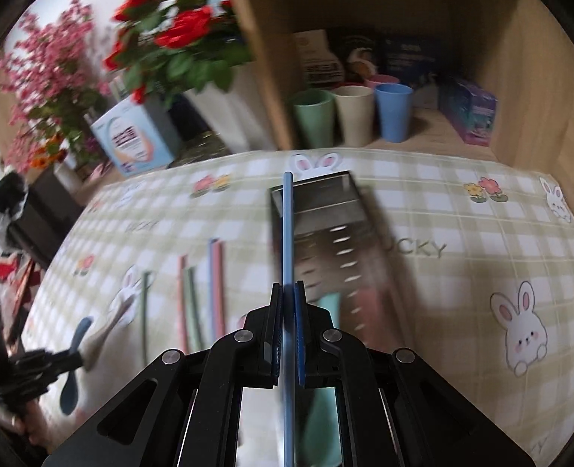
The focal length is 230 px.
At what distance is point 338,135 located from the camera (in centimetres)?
40.4

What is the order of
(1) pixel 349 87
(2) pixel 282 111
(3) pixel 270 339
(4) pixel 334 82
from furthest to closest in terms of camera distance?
1. (4) pixel 334 82
2. (1) pixel 349 87
3. (2) pixel 282 111
4. (3) pixel 270 339

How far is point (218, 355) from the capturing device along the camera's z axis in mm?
66

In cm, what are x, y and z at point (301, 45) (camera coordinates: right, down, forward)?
(3.0, -40.3, 37.4)

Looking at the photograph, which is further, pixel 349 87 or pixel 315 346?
pixel 349 87

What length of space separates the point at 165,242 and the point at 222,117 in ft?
0.753

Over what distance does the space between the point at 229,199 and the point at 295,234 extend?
13.2cm

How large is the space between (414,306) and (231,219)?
0.800 ft

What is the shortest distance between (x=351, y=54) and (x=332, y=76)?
0.069 metres

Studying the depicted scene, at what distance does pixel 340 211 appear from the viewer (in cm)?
27.0

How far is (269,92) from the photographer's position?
0.960ft

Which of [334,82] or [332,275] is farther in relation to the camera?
[334,82]

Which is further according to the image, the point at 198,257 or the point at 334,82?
the point at 334,82

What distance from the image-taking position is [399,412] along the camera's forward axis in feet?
0.160

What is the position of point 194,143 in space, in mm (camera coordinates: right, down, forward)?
(-273, -265, 608)

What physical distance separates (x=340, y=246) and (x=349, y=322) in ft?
0.275

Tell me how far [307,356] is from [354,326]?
0.123 m

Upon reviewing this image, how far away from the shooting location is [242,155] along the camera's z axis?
396mm

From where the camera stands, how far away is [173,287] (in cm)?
25.4

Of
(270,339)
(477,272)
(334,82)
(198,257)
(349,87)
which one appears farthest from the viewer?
(334,82)

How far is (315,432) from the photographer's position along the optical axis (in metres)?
0.118

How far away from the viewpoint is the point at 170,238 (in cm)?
31.6

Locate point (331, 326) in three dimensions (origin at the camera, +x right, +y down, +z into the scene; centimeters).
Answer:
(1.8, 3.7, 8.7)
